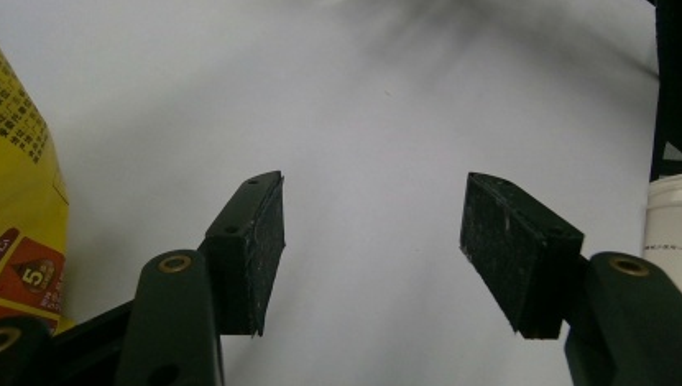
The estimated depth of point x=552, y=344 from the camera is 18.5 cm.
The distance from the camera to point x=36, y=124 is 8.2 cm.
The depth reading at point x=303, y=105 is 19.6 cm.
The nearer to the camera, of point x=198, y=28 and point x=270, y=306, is point x=270, y=306.
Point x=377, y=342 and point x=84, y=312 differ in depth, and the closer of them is point x=84, y=312.
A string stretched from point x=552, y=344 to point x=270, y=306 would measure 14.8 cm.
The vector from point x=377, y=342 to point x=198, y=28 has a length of 18.7 cm.
